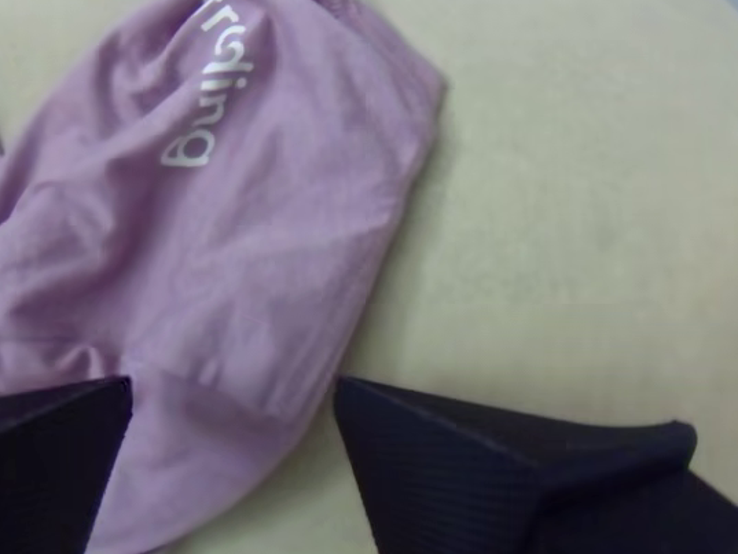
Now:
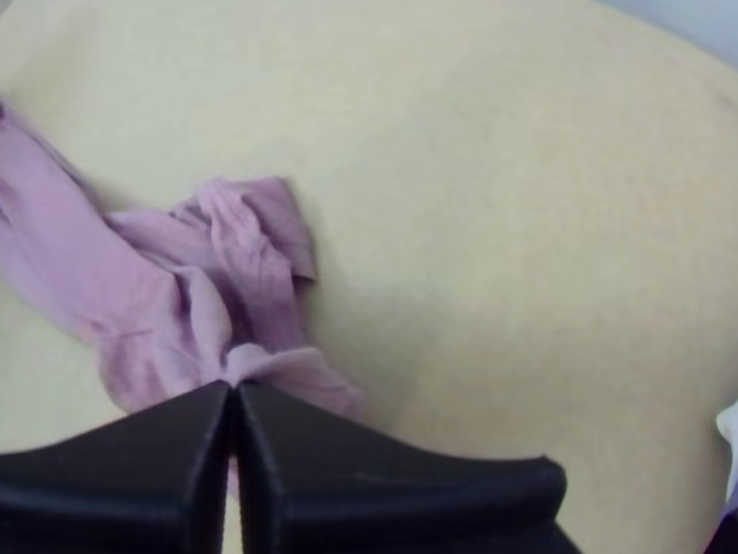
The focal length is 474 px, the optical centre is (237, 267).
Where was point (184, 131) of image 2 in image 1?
hidden
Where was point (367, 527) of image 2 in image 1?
on the gripper
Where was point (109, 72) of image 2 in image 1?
out of view
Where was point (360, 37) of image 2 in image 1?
[577, 65]
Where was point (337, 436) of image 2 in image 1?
on the gripper
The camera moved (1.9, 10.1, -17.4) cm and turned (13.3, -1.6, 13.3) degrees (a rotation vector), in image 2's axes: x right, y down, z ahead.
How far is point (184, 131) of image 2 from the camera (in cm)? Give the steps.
In image 1: hidden, so can't triangulate
Depth ≈ 35.7 cm
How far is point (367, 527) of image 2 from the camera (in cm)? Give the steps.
In image 1: it moves with the camera, so can't triangulate
Depth ≈ 3.7 cm
